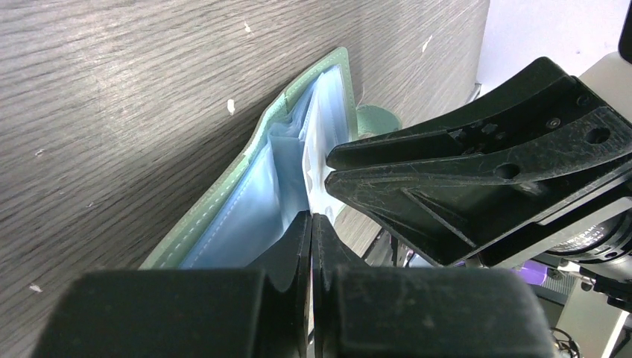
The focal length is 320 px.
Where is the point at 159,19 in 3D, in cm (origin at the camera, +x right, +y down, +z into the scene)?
(-4.6, -4.7, 9.3)

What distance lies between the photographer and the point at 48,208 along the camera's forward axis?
0.082 meters

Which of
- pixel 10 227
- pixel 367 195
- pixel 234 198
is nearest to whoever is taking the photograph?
pixel 10 227

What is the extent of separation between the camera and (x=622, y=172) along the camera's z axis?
0.124 meters

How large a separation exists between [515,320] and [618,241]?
0.197 metres

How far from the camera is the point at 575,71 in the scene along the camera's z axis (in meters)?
0.503

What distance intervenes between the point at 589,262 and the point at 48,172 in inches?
9.93

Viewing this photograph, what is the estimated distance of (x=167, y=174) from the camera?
0.355 ft

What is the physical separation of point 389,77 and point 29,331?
0.772 feet

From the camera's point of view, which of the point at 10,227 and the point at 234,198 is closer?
the point at 10,227

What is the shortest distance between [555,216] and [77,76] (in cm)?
18.3

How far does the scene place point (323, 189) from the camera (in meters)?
0.173

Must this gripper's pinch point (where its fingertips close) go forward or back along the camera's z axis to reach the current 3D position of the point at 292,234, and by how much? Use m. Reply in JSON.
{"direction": "back", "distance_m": 0.037}

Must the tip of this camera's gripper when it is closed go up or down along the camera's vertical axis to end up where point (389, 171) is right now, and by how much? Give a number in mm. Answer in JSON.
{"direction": "up", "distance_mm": 22}

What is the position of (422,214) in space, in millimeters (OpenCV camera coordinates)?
(55, 18, 164)

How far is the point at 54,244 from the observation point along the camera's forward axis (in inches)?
3.36

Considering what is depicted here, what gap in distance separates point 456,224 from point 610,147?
67 mm

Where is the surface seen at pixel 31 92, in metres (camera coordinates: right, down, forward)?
(-0.066, -0.020, 0.074)

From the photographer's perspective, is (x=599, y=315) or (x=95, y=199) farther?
(x=599, y=315)

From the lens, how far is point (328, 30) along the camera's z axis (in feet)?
0.532

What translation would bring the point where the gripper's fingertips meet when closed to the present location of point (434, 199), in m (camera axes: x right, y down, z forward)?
(0.061, -0.009, 0.008)

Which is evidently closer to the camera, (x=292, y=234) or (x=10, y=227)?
(x=10, y=227)

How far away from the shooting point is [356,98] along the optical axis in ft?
0.676

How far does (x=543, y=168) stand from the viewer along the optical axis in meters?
0.128

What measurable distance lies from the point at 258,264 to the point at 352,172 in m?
0.082

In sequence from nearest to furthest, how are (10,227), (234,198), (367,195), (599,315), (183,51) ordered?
(10,227) → (183,51) → (234,198) → (367,195) → (599,315)

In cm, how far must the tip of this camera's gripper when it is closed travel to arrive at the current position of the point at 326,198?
3.2
